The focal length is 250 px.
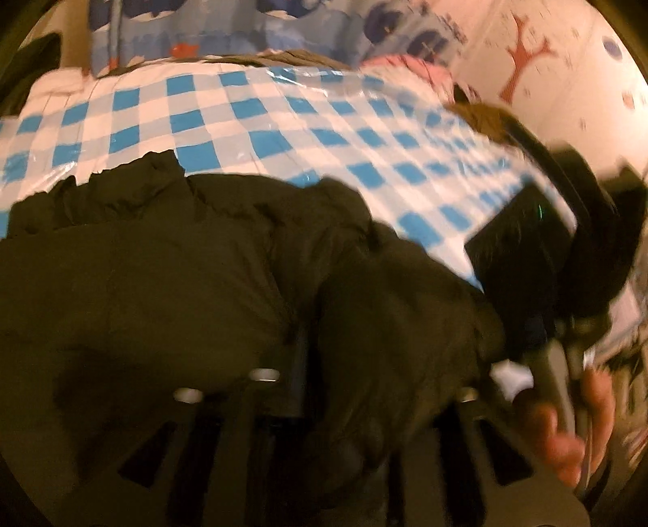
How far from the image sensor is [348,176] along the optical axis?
339mm

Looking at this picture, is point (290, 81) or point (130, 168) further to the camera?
point (290, 81)

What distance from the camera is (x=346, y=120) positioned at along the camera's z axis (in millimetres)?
457

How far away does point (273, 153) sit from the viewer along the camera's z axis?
0.332 metres

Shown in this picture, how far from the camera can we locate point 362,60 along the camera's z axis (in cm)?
74.5

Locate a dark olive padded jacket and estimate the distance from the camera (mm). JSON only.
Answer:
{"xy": [194, 283], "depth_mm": 156}

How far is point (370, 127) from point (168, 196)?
1.443 feet

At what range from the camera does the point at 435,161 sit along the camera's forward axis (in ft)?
1.593

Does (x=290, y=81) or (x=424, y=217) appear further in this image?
(x=290, y=81)

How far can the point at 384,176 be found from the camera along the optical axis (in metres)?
0.370

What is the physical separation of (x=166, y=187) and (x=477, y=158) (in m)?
0.833

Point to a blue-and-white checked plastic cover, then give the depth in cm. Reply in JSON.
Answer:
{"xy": [283, 117], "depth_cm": 38.5}

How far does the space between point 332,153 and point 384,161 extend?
99mm

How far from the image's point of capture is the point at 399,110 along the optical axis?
1.838ft

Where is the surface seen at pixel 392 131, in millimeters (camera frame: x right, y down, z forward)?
(158, -302, 498)

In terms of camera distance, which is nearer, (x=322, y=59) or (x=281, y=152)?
(x=281, y=152)

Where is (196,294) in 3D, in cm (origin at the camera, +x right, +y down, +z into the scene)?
(-8.5, 2.0, 15.2)

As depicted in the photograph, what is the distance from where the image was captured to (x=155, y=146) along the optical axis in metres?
0.280

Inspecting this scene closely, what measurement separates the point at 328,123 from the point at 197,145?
251mm
